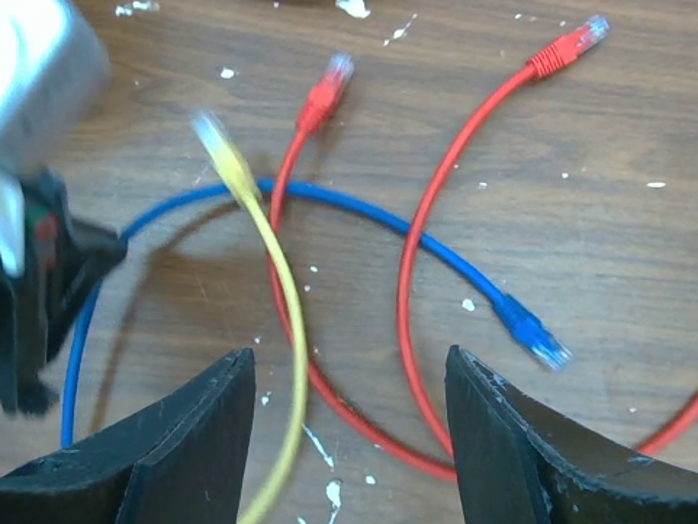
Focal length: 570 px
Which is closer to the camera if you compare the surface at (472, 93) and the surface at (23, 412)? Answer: the surface at (23, 412)
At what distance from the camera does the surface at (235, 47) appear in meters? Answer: ~0.322 m
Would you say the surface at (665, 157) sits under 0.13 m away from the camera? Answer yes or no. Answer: no
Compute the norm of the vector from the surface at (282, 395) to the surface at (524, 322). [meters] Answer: ~0.129 m
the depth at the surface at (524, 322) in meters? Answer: ~0.278 m
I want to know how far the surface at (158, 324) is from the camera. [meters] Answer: ~0.310 m
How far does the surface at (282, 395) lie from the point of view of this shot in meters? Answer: ~0.296 m
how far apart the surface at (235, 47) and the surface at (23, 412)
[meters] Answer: ~0.217 m
